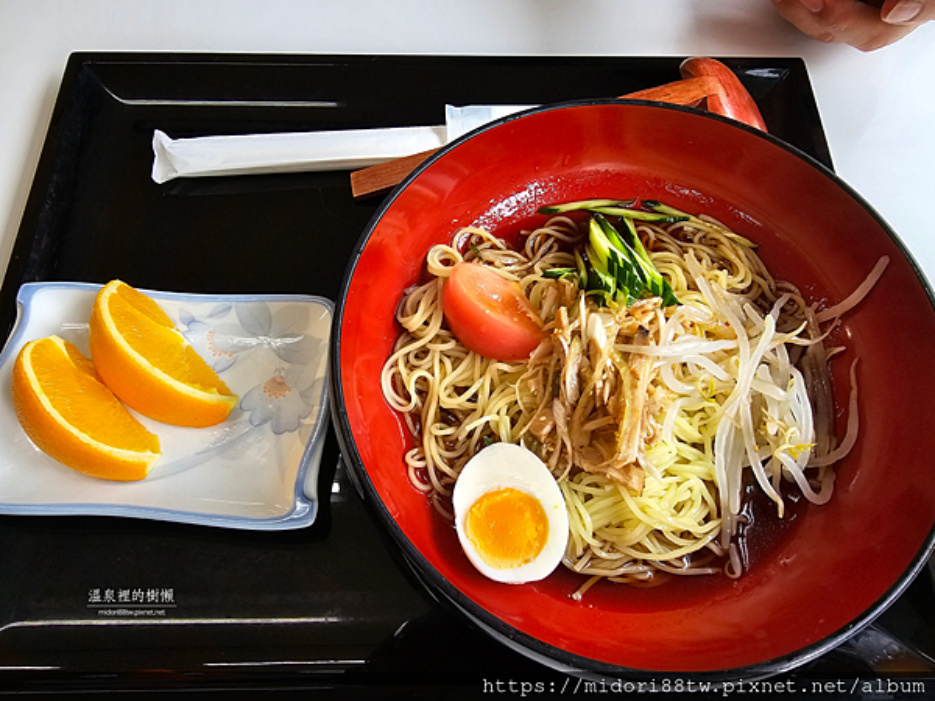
Prompt: Does the egg white measure wider than 100 millimetres across?
Response: Nope

Prompt: If you stretched a string from the halved boiled egg at (510,514) straight to the egg white at (524,480), how long would it be?
Response: ~15 millimetres

Prompt: I'd like the real length of the orange slice at (78,413), please.
Response: ~71 millimetres

Prompt: width check, the orange slice at (78,413) vs 20 millimetres: is it wider
Response: Yep

